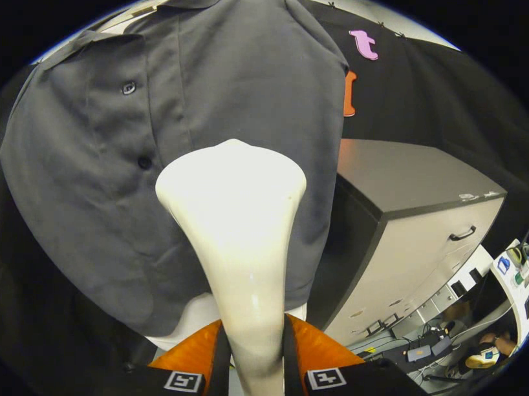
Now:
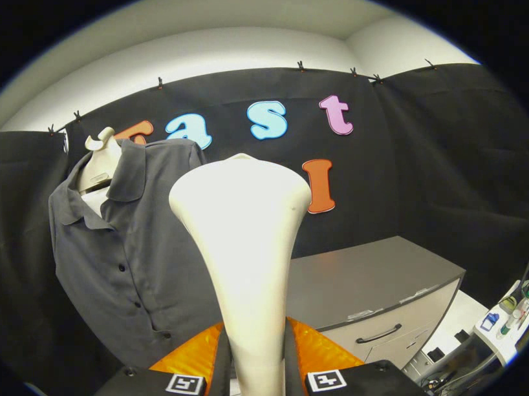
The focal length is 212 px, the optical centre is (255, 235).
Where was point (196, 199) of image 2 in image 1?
moved
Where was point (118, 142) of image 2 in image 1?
out of view
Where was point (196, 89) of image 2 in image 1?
out of view
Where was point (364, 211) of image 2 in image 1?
[380, 132]
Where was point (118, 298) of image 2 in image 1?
[105, 165]
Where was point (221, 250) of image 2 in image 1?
moved
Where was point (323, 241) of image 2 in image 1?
hidden
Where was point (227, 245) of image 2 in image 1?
moved
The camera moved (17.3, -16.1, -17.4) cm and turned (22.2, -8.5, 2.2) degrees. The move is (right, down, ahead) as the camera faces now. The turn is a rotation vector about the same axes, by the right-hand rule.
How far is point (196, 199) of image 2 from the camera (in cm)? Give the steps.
Same point in image 1: it moved, so can't triangulate
Depth ~ 12.1 cm
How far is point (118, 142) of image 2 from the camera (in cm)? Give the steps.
Same point in image 1: out of view, so can't triangulate
Depth ~ 35.2 cm
